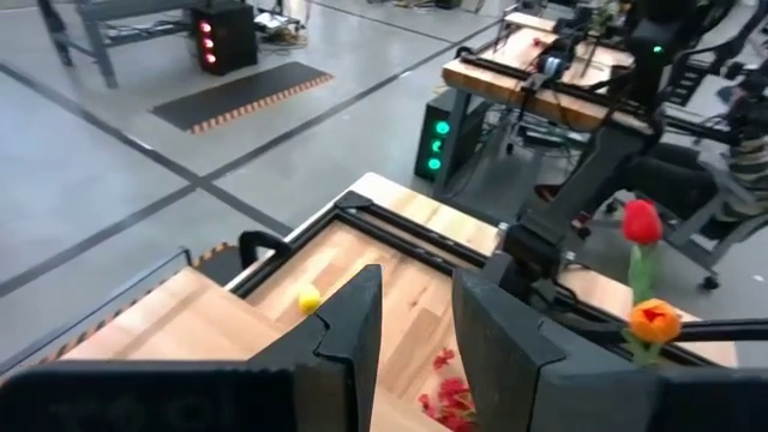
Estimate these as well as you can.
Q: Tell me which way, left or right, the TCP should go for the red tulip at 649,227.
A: Right
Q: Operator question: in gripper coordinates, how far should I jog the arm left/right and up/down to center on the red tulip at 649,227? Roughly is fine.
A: 0.29m to the right and 0.10m down
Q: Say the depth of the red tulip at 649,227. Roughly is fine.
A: 0.44m
